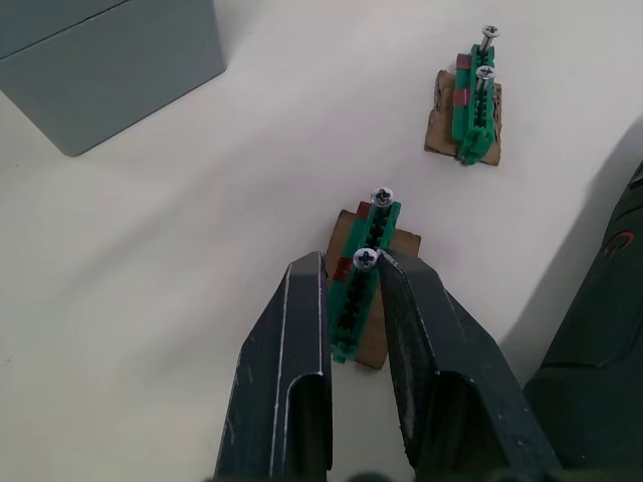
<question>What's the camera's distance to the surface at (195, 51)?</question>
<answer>142 millimetres.</answer>
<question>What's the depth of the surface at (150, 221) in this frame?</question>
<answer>129 millimetres.</answer>
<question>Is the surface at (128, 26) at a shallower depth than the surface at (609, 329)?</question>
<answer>Nope.</answer>
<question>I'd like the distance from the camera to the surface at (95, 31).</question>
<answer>114 millimetres.</answer>
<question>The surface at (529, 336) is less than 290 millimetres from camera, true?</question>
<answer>Yep.</answer>
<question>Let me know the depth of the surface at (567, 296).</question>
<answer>121 millimetres.</answer>
